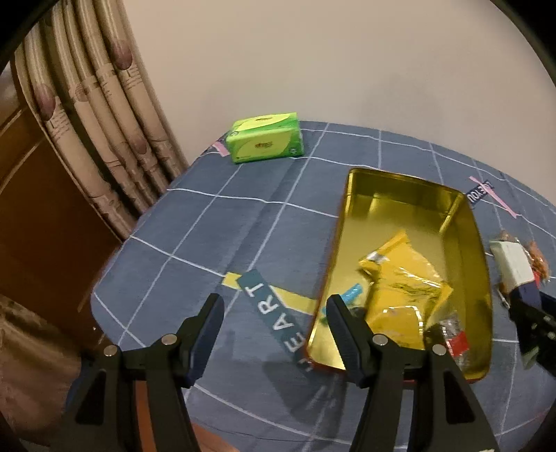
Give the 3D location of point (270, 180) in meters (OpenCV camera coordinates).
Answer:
(-0.007, -0.096, 0.337)

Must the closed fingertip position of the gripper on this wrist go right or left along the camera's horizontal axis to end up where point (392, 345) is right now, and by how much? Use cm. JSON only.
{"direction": "right", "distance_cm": 4.6}

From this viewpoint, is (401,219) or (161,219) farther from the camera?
(161,219)

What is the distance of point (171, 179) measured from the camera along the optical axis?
2.590 feet

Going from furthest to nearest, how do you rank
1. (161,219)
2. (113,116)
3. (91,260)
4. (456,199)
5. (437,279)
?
1. (91,260)
2. (113,116)
3. (161,219)
4. (456,199)
5. (437,279)

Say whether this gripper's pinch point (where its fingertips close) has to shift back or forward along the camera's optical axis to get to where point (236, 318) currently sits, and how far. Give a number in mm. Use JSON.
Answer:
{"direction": "forward", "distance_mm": 77}

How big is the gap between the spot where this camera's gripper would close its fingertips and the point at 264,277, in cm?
10.2

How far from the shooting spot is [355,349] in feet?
0.227

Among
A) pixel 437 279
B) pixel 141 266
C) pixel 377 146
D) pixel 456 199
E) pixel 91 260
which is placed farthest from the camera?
pixel 91 260

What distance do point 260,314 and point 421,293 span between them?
0.158 meters

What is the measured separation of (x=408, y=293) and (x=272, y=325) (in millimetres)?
133

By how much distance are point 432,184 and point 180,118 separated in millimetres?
771

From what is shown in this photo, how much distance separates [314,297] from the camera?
0.211 m

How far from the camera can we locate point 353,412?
0.133 meters

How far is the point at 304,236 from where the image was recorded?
0.257 m

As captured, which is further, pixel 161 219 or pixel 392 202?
pixel 161 219

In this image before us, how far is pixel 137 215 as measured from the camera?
0.694 m

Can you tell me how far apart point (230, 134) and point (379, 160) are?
27.5 cm

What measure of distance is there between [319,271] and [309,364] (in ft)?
0.324

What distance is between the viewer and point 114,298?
0.247m

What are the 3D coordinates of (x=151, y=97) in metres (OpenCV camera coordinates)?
(-0.457, -0.530, 0.563)

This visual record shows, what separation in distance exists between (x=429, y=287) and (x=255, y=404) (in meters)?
0.197

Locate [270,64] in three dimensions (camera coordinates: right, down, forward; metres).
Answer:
(-0.010, -0.423, 0.387)

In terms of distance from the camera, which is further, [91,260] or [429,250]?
[91,260]

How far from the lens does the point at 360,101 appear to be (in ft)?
1.240

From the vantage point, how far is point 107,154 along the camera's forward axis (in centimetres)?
49.8

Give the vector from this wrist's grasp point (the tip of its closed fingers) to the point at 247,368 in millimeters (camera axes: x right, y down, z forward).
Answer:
(-25, 85, 44)
